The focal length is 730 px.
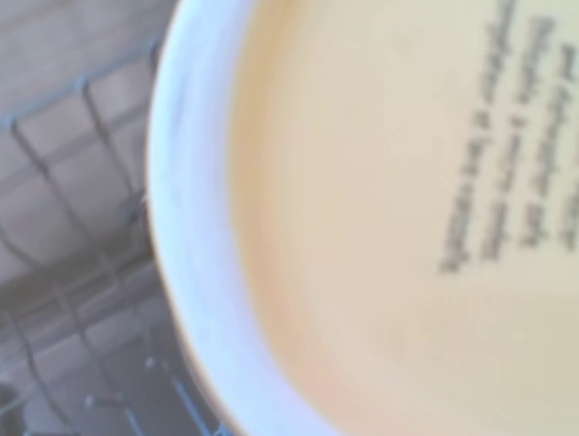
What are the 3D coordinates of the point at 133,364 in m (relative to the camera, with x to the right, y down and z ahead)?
(-0.142, 0.133, 0.664)

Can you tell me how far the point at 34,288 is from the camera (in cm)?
67.0

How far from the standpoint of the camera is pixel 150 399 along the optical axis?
0.656 meters

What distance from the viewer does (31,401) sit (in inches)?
25.19

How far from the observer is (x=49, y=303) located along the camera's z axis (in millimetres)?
667

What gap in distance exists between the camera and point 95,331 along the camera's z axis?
2.201 ft

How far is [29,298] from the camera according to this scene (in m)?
0.669

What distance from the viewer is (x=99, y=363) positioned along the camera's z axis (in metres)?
0.655

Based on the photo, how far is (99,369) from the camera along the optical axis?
2.155 ft

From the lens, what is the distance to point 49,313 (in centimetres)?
66.5
